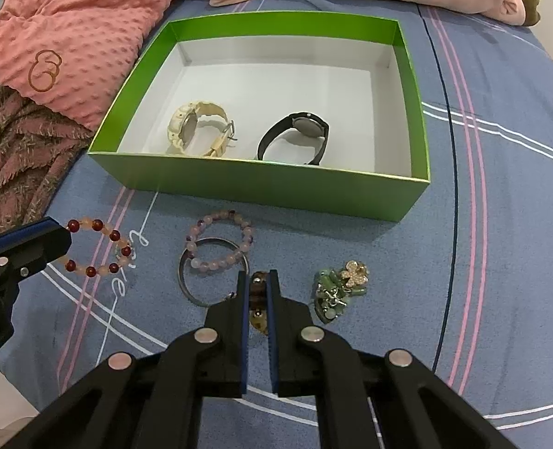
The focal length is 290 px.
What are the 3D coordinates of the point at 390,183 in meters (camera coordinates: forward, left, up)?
(0.173, -0.074, 0.026)

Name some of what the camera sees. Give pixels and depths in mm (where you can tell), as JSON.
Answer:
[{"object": "brown bead bracelet", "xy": [259, 292]}, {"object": "lilac bead bracelet", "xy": [220, 242]}, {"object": "blue bedsheet", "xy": [495, 230], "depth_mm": 214}, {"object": "silver bangle", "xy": [190, 281]}, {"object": "green-and-gold ornament", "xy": [340, 290], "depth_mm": 210}]

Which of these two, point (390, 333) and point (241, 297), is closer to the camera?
point (241, 297)

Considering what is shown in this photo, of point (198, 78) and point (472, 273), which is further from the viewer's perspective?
point (198, 78)

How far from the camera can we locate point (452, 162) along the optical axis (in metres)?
0.24

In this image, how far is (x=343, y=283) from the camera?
0.21m

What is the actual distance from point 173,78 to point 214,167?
20.5 centimetres

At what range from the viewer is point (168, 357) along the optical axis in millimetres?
64

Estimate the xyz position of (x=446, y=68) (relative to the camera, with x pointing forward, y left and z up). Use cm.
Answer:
(28.8, -23.3, 20.3)

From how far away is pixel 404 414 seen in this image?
0.05 m

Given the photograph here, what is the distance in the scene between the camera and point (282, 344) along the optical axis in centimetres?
7.5

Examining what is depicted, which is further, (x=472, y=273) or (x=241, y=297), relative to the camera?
(x=472, y=273)

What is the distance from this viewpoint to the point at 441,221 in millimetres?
225

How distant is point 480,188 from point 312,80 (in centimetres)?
21.8

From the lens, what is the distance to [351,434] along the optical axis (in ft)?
0.14

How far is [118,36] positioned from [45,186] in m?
0.24

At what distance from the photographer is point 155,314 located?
22.3cm

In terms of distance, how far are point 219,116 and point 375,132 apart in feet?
0.52
